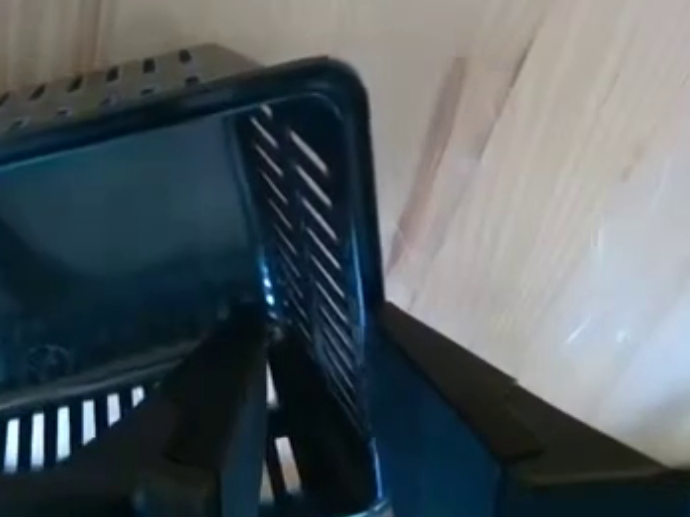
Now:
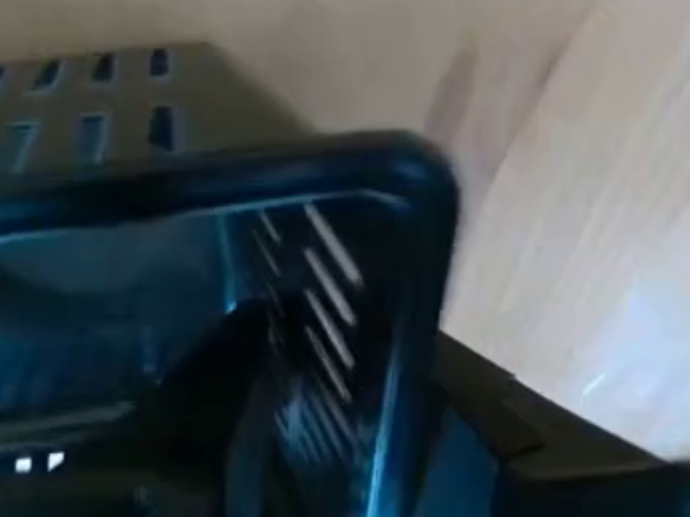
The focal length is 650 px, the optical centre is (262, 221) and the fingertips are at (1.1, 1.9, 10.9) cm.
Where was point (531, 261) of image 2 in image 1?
[513, 225]
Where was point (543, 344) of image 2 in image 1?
[530, 294]
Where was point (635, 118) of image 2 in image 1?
[579, 113]
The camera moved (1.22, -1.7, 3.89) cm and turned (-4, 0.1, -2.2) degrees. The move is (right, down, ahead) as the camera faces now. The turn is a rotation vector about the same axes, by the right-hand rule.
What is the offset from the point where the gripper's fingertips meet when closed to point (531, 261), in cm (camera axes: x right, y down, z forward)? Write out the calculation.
Match in image 1: (513, 225)
Lens distortion: small
Corrected for the turn = (513, 225) rotated by (4, -0.1, 2.2) degrees = (513, 189)
Shift in y = 189 - 261 = -72 px
Pixels from centre = 189 - 221 = -32 px
Depth = (focal length * move down - pixels from centre * move ahead) / shift = (650 * (-1.7) - (-32) * 3.89) / (-72) = (-1105 - (-124.48)) / (-72) = -980.52 / (-72) = 13.6 cm
Right of the camera = (x - centre x) * depth / focal length = (531 - 262) * 13.6 / 650 = 5.6 cm
Down from the camera = (y - centre y) * depth / focal length = (261 - 221) * 13.6 / 650 = 0.8 cm
Offset = (right, down, depth) - fingertips = (5.6, 0.8, 13.6) - (1.1, 1.9, 10.9) = (4.5, -1.1, 2.7) cm
Between the fingers? no
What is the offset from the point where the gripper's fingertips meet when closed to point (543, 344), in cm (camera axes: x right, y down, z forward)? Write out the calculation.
Match in image 1: (530, 294)
Lens distortion: small
Corrected for the turn = (530, 294) rotated by (4, -0.1, 2.2) degrees = (525, 258)
Shift in y = 258 - 344 = -86 px
Pixels from centre = 258 - 221 = 37 px
Depth = (focal length * move down - pixels from centre * move ahead) / shift = (650 * (-1.7) - 37 * 3.89) / (-86) = (-1105 - 143.93) / (-86) = -1248.93 / (-86) = 14.5 cm
Right of the camera = (x - centre x) * depth / focal length = (543 - 262) * 14.5 / 650 = 6.3 cm
Down from the camera = (y - centre y) * depth / focal length = (344 - 221) * 14.5 / 650 = 2.7 cm
Offset = (right, down, depth) - fingertips = (6.3, 2.7, 14.5) - (1.1, 1.9, 10.9) = (5.2, 0.8, 3.6) cm
Between the fingers? no
